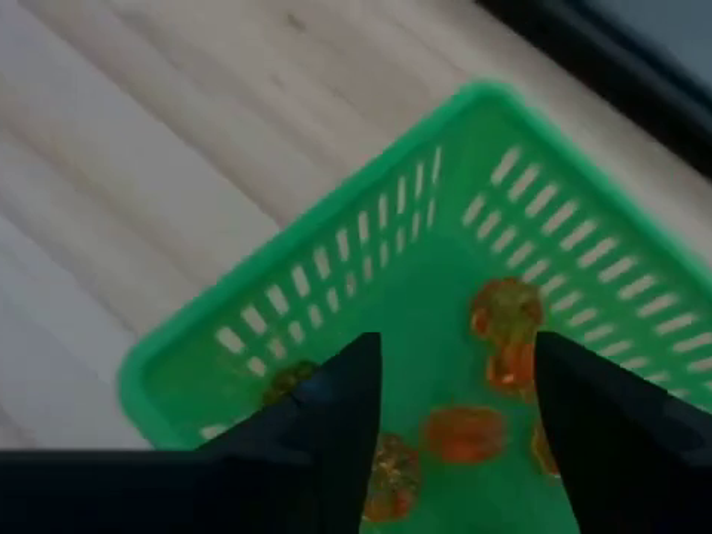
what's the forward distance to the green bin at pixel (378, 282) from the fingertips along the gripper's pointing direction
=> 0.053 m forward.
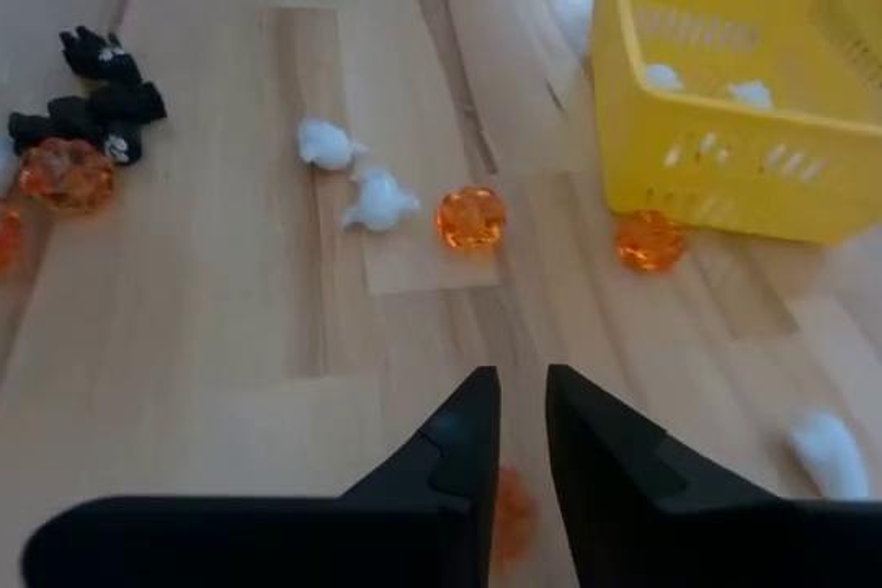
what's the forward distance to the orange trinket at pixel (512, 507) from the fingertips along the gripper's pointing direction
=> 0.008 m forward.
